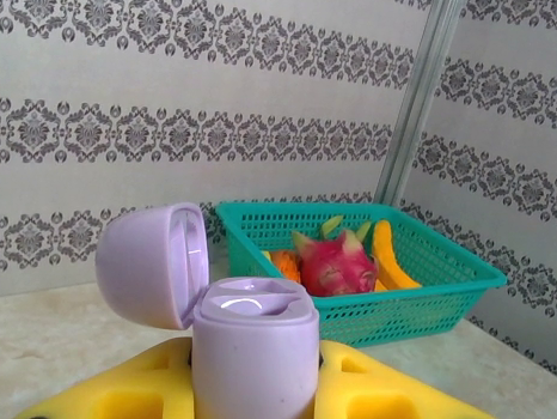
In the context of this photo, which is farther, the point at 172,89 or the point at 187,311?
the point at 172,89

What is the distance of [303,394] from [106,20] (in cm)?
51.9

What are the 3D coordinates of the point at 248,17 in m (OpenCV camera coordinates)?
(-0.040, -0.249, 0.601)

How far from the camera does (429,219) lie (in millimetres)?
878

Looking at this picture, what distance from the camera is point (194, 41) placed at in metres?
0.568

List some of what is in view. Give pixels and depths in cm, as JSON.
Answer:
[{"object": "purple case", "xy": [253, 356], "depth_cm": 6.7}]

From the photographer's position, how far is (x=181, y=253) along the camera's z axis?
3.31 inches

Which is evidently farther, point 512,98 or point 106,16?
point 512,98

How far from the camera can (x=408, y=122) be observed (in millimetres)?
871

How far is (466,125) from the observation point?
2.653ft

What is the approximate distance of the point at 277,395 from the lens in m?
0.069

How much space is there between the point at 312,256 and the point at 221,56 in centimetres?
29.1

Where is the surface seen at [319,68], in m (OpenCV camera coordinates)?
(0.062, -0.213, 0.712)

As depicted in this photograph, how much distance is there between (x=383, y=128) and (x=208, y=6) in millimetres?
419

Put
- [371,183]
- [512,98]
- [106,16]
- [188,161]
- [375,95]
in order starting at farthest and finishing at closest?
[371,183] → [375,95] → [512,98] → [188,161] → [106,16]

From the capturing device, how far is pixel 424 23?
2.684ft

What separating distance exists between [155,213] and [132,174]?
0.536m

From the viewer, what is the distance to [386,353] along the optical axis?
0.616 metres
